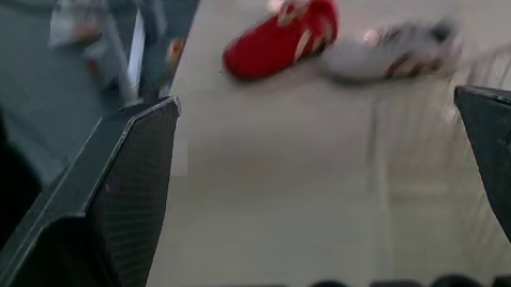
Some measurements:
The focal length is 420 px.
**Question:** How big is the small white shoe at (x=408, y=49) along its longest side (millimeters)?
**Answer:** 155 millimeters.

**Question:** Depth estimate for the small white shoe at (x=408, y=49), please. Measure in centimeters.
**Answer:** 46.3 centimeters.

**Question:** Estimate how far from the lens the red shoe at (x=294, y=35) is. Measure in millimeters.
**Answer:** 507 millimeters.

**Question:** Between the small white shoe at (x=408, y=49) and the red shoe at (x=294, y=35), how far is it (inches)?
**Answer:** 5.4 inches.

